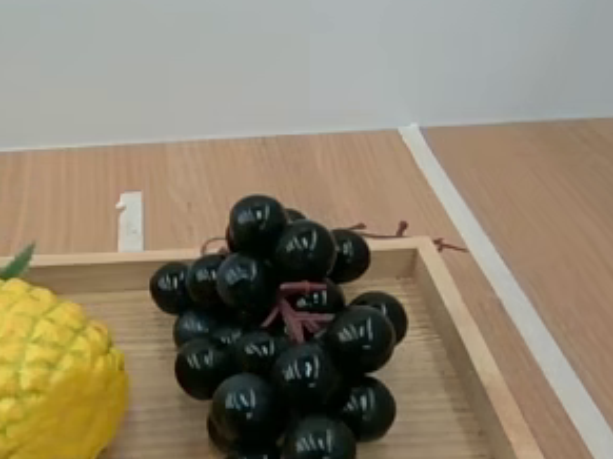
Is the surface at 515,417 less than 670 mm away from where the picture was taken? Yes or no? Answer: yes
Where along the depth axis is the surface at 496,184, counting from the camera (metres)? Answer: 0.450 m
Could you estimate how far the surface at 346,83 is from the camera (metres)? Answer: 0.481 m
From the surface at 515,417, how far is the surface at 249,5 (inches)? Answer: 10.5 in
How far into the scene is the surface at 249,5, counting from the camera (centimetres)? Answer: 44.4 cm
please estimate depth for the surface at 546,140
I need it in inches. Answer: 19.5 in
